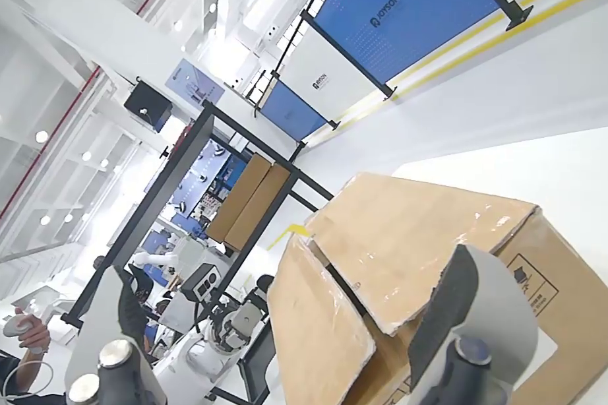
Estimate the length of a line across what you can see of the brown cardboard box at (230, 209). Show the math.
Real size ≈ 28.8 cm
Edges: (212, 239), (263, 158)
Size in pixels = √((263 - 212)² + (239 - 158)²) = 96 px
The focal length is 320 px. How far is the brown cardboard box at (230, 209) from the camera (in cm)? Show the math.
Depth = focal length · real size / size in pixels = 320 · 28.8 / 96 = 96.0 cm
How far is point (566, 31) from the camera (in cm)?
147.5
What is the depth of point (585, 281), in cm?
21.8
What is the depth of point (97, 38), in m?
3.352
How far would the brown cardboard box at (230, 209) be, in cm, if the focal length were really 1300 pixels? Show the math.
Depth = focal length · real size / size in pixels = 1300 · 28.8 / 96 = 390.0 cm
